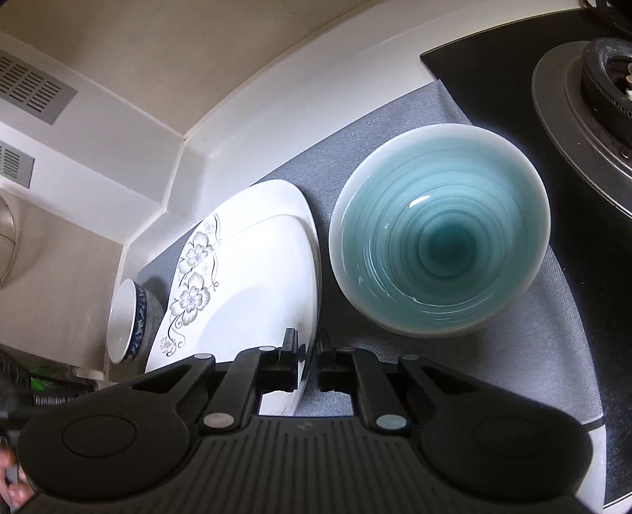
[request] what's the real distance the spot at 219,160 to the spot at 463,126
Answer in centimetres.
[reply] About 37.8 centimetres.
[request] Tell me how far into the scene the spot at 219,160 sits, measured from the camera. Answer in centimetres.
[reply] About 42.9 centimetres.
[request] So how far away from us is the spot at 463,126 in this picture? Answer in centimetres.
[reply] About 13.9 centimetres.
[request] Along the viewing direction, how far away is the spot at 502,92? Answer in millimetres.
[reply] About 173 millimetres.
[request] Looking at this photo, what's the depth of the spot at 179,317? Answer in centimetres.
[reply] About 26.8 centimetres.
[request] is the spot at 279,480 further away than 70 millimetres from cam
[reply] No.
